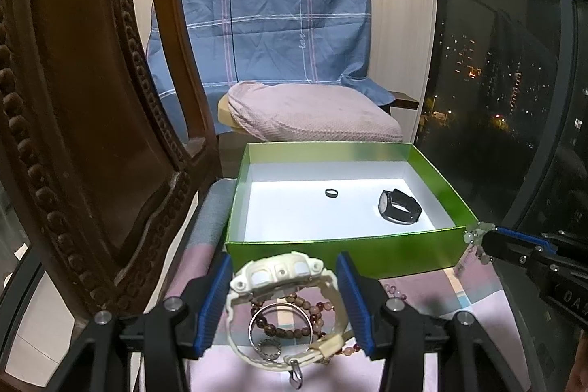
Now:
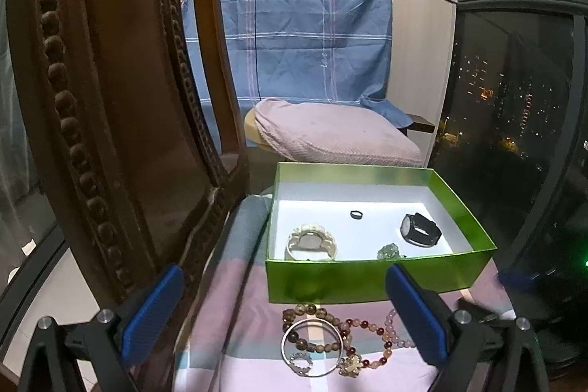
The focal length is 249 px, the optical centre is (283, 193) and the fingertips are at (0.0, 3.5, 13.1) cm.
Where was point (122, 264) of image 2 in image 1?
[74, 251]
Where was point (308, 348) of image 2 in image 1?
[277, 334]
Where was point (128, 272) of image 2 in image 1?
[81, 259]
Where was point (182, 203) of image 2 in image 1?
[143, 192]
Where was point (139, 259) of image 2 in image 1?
[92, 246]
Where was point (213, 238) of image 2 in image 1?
[176, 223]
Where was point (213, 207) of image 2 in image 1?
[174, 191]
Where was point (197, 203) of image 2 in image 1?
[157, 189]
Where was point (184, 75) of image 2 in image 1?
[137, 63]
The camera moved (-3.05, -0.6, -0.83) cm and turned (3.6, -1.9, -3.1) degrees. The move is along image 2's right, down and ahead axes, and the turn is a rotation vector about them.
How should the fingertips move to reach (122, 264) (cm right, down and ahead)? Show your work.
Match in image 1: (74, 251)
Lens distortion: too large to triangulate
Depth: about 11.5 cm
Right of the camera: about -9.1 cm
Down from the camera: about 4.0 cm
Offset = (right, down, depth) - fingertips = (-9.1, 4.0, 11.5) - (0.0, 3.5, 13.1) = (-9.1, 0.5, -1.6) cm
Would closing now pinch that exact spot? no
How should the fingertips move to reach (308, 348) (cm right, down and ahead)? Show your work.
Match in image 1: (277, 334)
Lens distortion: too large to triangulate
Depth: about 20.6 cm
Right of the camera: about 2.4 cm
Down from the camera: about 14.9 cm
Offset = (right, down, depth) - fingertips = (2.4, 14.9, 20.6) - (0.0, 3.5, 13.1) = (2.4, 11.4, 7.5) cm
Would closing now pinch that exact spot? no
